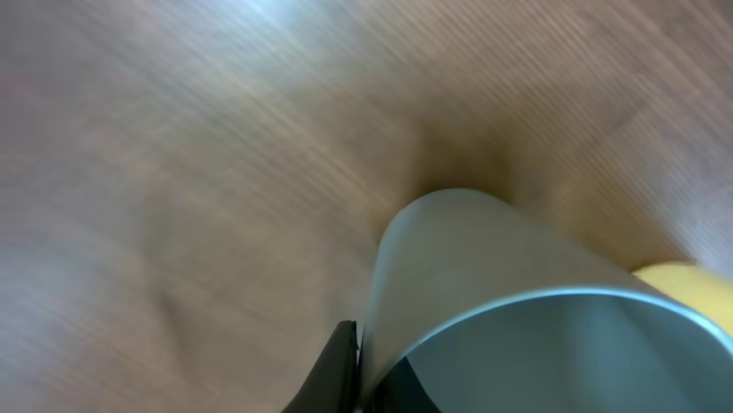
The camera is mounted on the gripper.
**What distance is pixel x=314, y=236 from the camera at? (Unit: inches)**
6 inches

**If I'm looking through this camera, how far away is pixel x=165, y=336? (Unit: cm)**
17 centimeters

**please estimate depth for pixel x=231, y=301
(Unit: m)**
0.17 meters

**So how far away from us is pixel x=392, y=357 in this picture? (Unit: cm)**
7 centimeters

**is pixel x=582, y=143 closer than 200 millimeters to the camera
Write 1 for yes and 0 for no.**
1

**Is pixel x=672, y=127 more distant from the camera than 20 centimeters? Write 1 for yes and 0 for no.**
0

